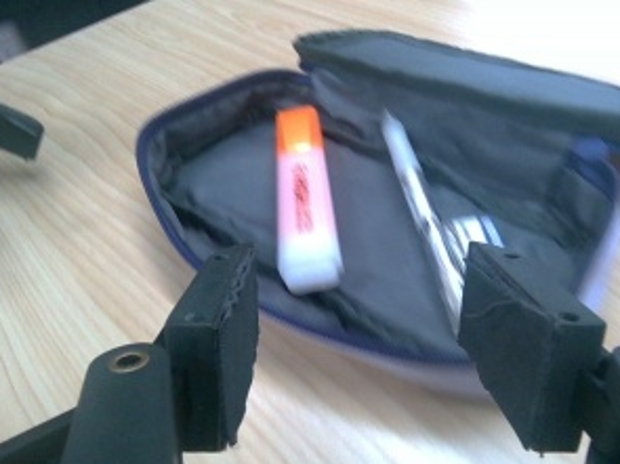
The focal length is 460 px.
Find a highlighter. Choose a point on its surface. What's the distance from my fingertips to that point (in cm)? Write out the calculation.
Where the fingertips would meet: at (359, 278), depth ~ 11.2 cm
Highlighter: at (303, 198), depth ~ 20.5 cm
Forward = object depth - fingertip depth = 20.5 - 11.2 = 9.3 cm
Right of the fingertips ~ -1.7 cm
Down from the fingertips ~ -3.0 cm
Straight-line distance = sqrt(forward**2 + right**2 + down**2) = sqrt(9.3**2 + (-1.7)**2 + (-3.0)**2) = 9.9 cm
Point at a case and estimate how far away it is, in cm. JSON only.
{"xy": [215, 179], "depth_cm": 24.5}
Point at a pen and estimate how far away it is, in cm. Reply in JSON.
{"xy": [425, 211], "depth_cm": 20.2}
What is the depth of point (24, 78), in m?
0.38
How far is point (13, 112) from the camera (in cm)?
26.0
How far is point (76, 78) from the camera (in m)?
0.36
